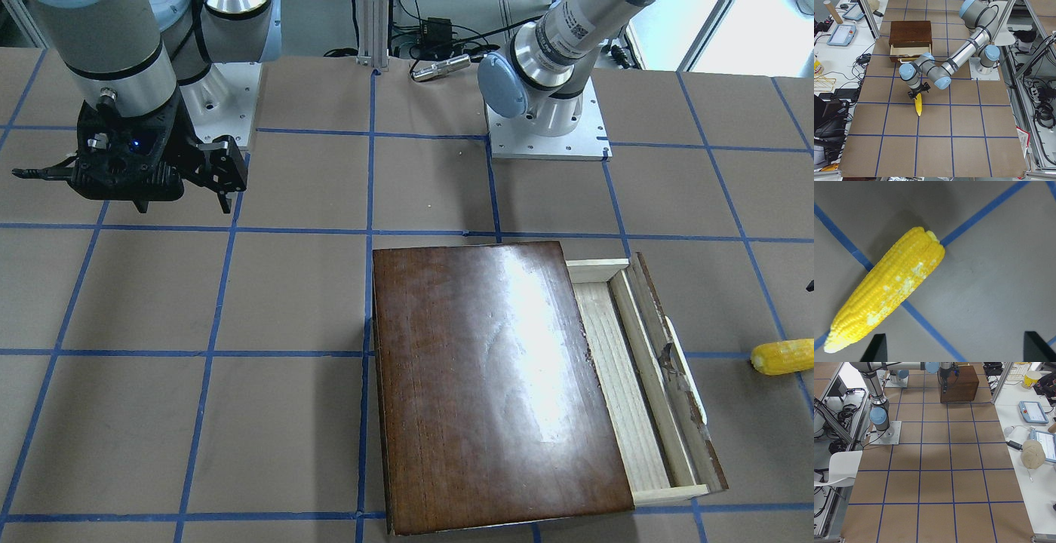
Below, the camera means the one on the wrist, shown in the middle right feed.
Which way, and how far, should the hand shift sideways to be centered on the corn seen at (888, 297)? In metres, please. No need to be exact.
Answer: 0.06 m to the left
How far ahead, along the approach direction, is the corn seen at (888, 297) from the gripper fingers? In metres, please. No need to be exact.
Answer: About 0.08 m
